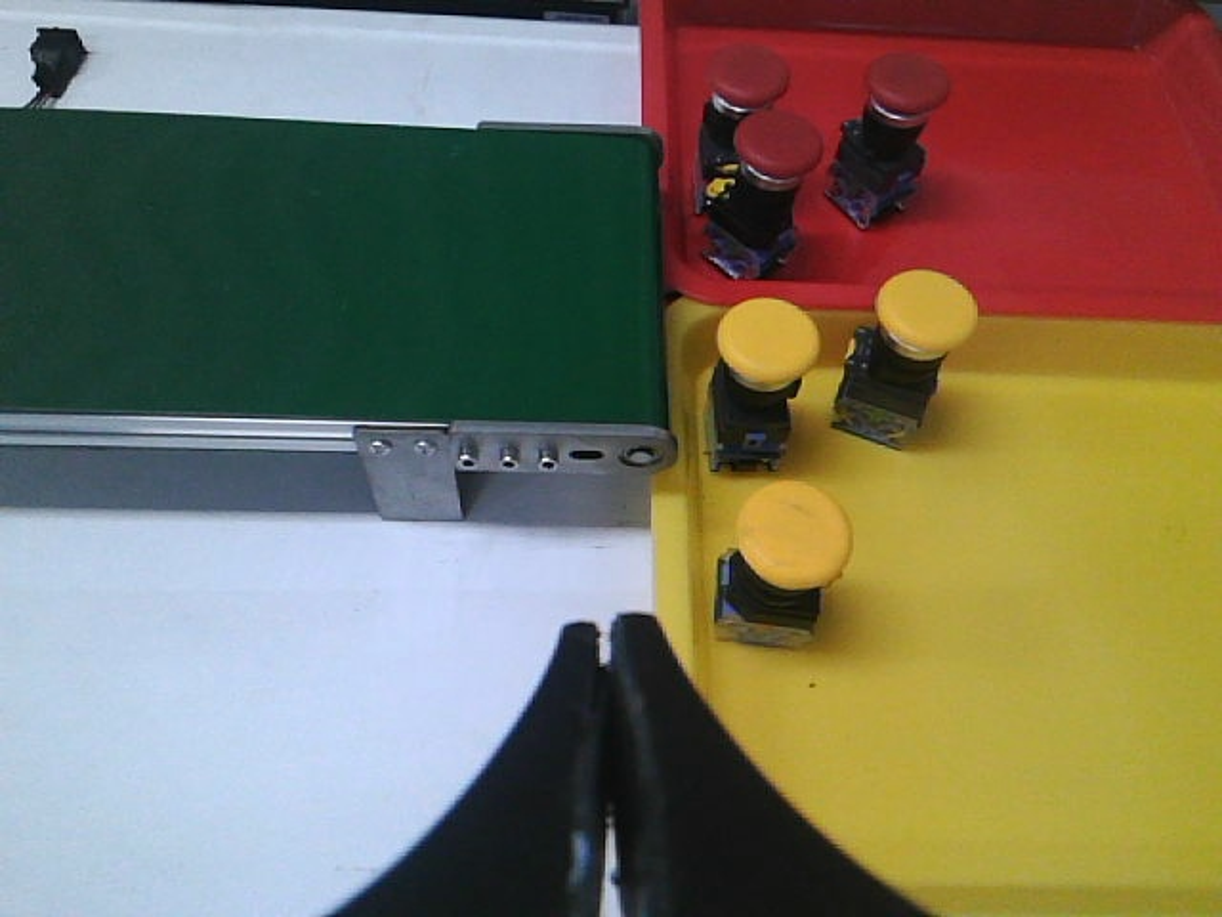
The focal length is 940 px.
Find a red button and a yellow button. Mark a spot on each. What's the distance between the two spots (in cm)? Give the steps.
Red button: pixel (749, 75), depth ≈ 41.7 cm
Yellow button: pixel (795, 533), depth ≈ 30.3 cm
Gap across the image ≈ 19.1 cm
Depth gap = 41.7 - 30.3 = 11.4 cm
Distance = √(gap across the image² + depth gap²) = √(19.1² + 11.4²) = 22.2 cm
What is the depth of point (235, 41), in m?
0.54
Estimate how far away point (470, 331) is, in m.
0.35
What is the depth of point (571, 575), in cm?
37.5
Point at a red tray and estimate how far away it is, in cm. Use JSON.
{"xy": [1066, 199], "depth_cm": 49.3}
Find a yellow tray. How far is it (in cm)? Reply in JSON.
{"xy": [995, 721], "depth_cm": 34.8}
